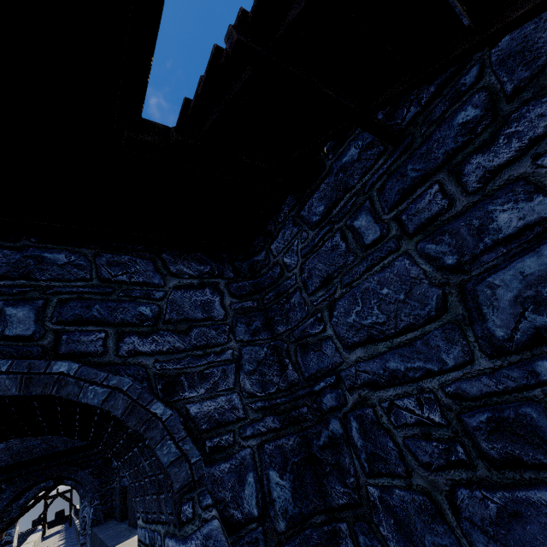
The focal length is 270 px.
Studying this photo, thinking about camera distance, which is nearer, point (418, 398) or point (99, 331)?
point (418, 398)

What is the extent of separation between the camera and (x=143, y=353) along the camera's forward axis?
2967 millimetres

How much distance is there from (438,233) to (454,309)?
0.63 m

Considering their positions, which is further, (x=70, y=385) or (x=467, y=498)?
(x=70, y=385)

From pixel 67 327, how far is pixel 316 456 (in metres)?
3.01

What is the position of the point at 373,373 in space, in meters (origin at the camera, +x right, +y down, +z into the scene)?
(0.98, 0.98, 2.68)

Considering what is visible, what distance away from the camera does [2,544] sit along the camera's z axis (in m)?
13.4

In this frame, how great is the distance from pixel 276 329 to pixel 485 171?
9.32ft

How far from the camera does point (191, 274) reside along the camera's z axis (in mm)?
3865

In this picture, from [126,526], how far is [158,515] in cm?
724

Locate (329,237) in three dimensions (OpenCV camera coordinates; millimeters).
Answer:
(660, -429, 3227)

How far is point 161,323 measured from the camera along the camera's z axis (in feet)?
10.7

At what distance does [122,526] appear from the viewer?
25.2 feet

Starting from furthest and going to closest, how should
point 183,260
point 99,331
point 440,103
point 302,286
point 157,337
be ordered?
1. point 183,260
2. point 302,286
3. point 157,337
4. point 99,331
5. point 440,103

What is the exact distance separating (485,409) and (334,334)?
56.6 inches

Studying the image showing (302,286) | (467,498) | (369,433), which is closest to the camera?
(467,498)

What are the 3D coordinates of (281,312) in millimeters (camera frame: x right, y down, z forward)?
(115, 551, 3875)

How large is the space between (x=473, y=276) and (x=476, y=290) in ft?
0.34

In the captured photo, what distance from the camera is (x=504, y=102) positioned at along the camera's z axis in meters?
1.93

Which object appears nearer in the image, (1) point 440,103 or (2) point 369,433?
(1) point 440,103

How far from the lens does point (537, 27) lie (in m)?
1.81

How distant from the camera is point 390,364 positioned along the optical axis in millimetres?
2549

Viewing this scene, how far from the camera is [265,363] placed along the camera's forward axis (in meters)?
3.64
